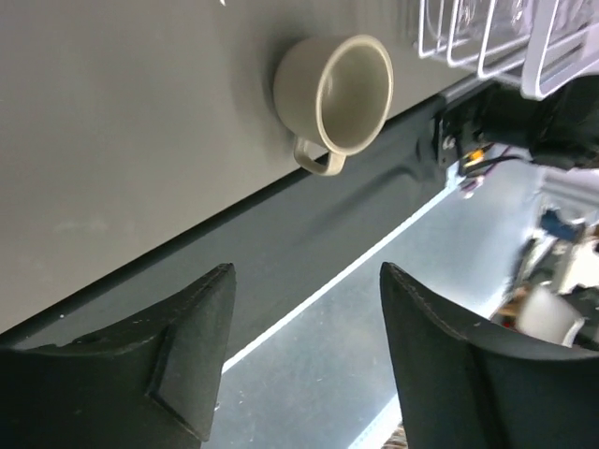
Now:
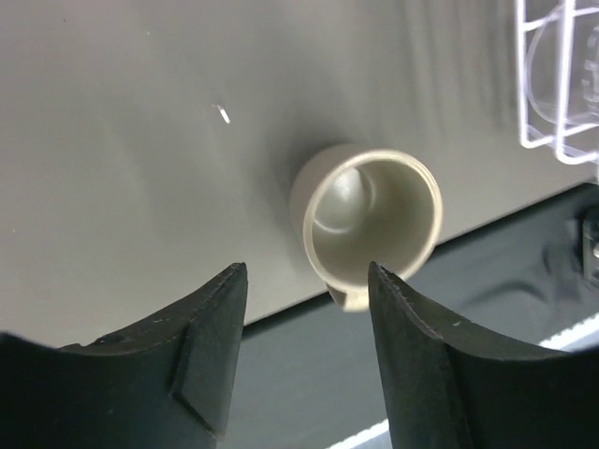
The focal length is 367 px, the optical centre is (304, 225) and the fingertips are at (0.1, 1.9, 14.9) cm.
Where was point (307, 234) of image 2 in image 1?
[319, 109]
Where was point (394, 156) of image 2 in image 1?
[370, 42]
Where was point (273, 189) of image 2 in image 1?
[256, 75]
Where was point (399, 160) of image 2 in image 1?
[372, 45]
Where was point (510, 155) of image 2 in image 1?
[404, 67]
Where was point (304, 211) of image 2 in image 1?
[316, 88]
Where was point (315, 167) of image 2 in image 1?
[309, 53]
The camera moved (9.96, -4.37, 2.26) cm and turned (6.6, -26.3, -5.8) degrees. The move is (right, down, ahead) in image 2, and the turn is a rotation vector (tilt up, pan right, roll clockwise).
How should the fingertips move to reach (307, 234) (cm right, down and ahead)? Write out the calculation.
In image 1: (319, 109)
Lens distortion: small
Corrected for the turn = (319, 109) rotated by (-6.6, 26.3, 5.8) degrees = (512, 153)
Disparity in x = 512 - 307 = 205 px
Pixels from centre = 512 - 304 = 208 px
Depth = (focal length · move right - pixels from centre · move ahead) / disparity = (367 · 9.96 - 208 · 2.26) / 205 = (3655.32 - 470.08) / 205 = 3185.24 / 205 = 15.5 cm
Right of the camera = (x - centre x) · depth / focal length = (307 - 304) · 15.5 / 367 = 0.1 cm
Down from the camera = (y - centre y) · depth / focal length = (234 - 225) · 15.5 / 367 = 0.4 cm
From the fingertips = (right, down, depth) - fingertips = (0.1, 0.4, 15.5) - (0.1, 1.9, 14.9) = (0.0, -1.5, 0.6) cm
Between the fingers? no
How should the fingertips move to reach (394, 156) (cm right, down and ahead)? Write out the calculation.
In image 1: (370, 42)
Lens distortion: small
Corrected for the turn = (370, 42) rotated by (-6.6, 26.3, 5.8) degrees = (587, 76)
Disparity in x = 587 - 394 = 193 px
Pixels from centre = 587 - 304 = 283 px
Depth = (focal length · move right - pixels from centre · move ahead) / disparity = (367 · 9.96 - 283 · 2.26) / 193 = (3655.32 - 639.58) / 193 = 3015.74 / 193 = 15.6 cm
Right of the camera = (x - centre x) · depth / focal length = (394 - 304) · 15.6 / 367 = 3.8 cm
Down from the camera = (y - centre y) · depth / focal length = (156 - 225) · 15.6 / 367 = -2.9 cm
From the fingertips = (right, down, depth) - fingertips = (3.8, -2.9, 15.6) - (0.1, 1.9, 14.9) = (3.7, -4.8, 0.7) cm
Between the fingers? no
